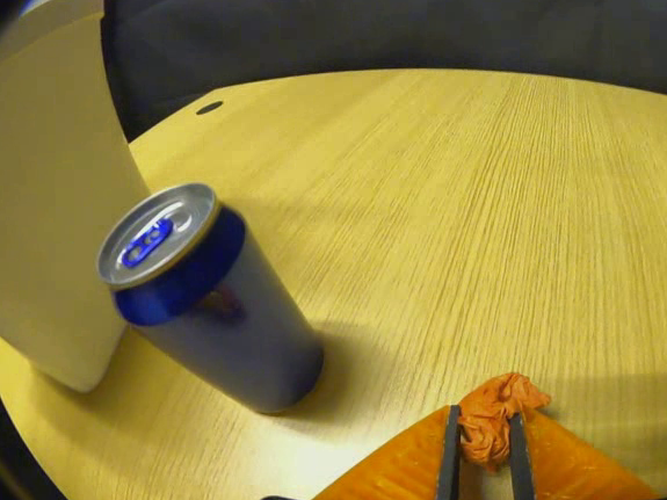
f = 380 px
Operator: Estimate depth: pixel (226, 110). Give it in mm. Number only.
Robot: 577
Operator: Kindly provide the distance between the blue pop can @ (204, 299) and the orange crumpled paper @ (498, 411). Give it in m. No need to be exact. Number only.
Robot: 0.11
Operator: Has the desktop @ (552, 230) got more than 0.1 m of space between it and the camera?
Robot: Yes.
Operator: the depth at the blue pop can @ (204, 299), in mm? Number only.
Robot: 113
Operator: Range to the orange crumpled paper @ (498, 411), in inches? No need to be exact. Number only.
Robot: 5
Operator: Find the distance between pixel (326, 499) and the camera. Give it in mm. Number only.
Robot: 78
